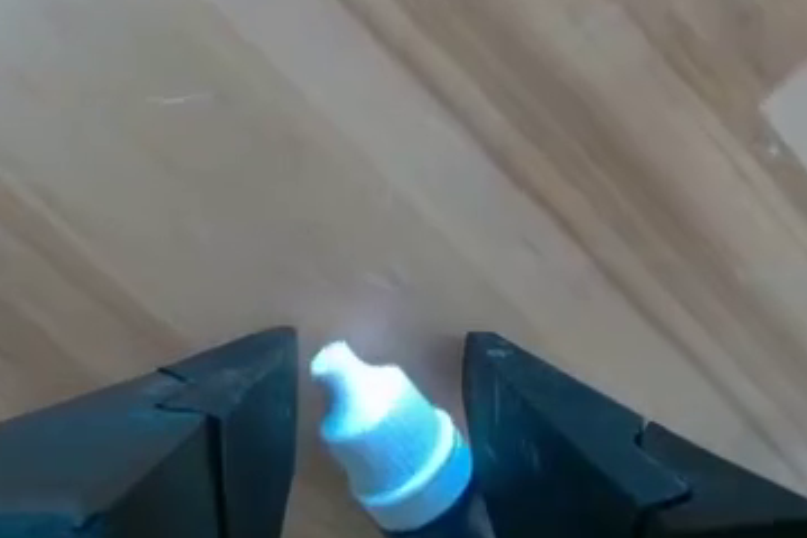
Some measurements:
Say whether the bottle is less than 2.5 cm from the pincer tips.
Yes.

